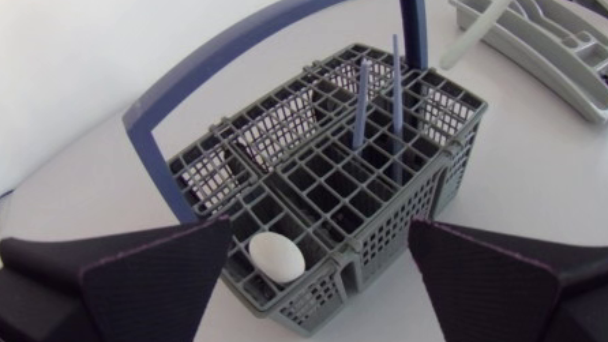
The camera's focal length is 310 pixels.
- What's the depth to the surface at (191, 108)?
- 47.7 centimetres
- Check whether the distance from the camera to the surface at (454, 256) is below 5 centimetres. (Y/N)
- N
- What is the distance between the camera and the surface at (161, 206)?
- 35.9 centimetres
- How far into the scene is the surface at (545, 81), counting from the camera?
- 34.7 centimetres
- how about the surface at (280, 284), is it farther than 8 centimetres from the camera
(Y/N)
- Y
